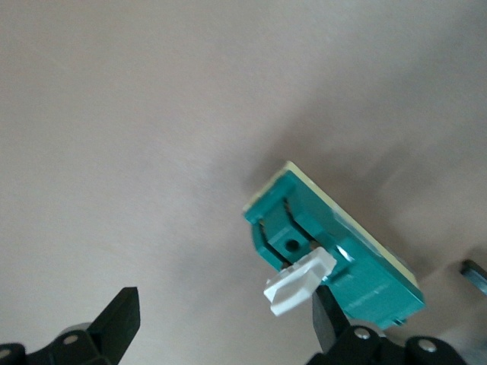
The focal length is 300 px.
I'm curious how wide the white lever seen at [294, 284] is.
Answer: Somewhere near 0.019 meters.
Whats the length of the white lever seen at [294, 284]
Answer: Probably 0.041 meters.
